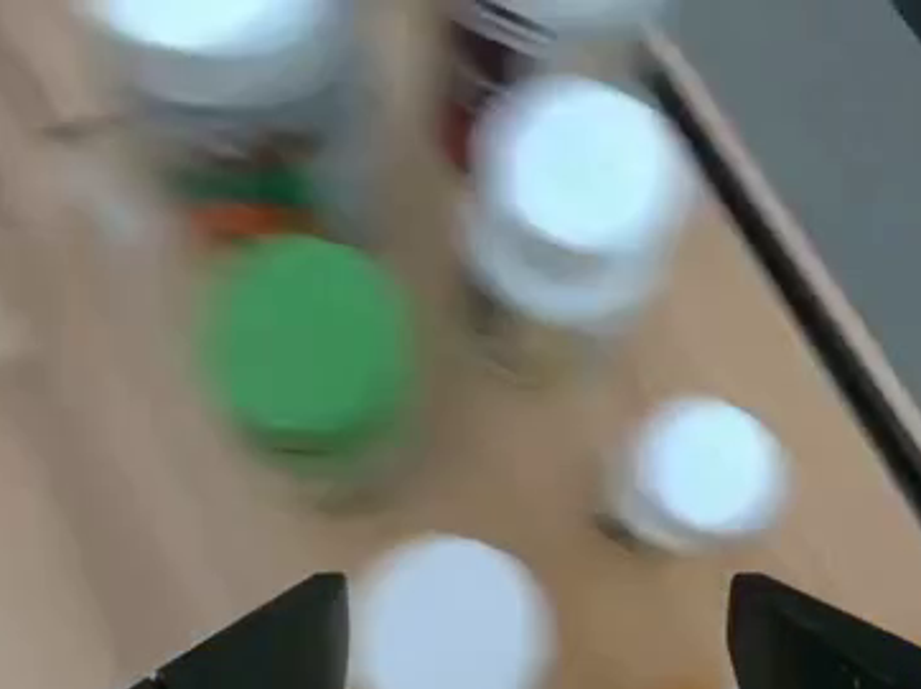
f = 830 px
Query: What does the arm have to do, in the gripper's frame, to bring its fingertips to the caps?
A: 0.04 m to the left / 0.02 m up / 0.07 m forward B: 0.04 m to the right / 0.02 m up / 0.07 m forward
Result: A
